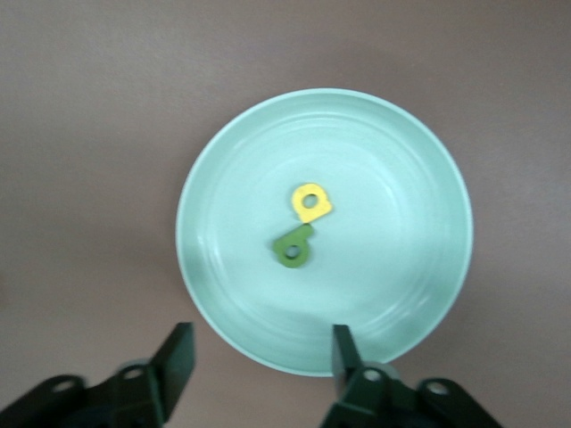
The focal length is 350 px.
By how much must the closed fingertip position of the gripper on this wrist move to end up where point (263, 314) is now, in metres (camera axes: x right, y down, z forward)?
(-0.007, 0.015, 0.095)

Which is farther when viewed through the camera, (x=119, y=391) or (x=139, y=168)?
(x=139, y=168)

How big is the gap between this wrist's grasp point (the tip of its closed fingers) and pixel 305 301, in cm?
9.8

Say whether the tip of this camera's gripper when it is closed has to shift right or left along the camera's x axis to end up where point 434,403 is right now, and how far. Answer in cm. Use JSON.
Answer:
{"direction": "right", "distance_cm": 5.3}

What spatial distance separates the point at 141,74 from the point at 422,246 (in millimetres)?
236

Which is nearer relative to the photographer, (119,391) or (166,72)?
(119,391)

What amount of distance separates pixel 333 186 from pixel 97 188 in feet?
0.581

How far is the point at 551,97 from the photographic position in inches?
9.40

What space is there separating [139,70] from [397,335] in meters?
0.268

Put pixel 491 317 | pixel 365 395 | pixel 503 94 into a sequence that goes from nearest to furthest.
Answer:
pixel 365 395, pixel 503 94, pixel 491 317

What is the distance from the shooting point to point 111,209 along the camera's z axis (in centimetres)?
26.2

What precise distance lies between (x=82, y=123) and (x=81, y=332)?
166 millimetres

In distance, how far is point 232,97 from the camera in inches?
9.72

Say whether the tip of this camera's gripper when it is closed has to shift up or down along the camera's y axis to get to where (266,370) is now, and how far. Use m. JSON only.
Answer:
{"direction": "down", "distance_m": 0.066}

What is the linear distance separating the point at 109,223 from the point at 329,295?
6.97 inches

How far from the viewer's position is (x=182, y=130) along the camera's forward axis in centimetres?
25.2

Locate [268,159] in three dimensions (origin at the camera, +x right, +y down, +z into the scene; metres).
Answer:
(-0.013, -0.039, 0.240)

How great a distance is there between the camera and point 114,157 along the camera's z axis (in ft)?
0.841

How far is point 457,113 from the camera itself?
0.796ft

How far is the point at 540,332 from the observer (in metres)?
0.265

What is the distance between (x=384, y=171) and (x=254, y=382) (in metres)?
0.195

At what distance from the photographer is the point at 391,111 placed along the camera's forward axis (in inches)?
8.70

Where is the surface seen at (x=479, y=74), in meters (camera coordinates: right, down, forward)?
(0.134, -0.098, 0.238)

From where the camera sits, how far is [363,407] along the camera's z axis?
0.310 feet

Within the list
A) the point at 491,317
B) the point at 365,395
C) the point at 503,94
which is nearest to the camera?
the point at 365,395

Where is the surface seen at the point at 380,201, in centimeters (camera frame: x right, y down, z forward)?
(6.5, -0.9, 24.3)
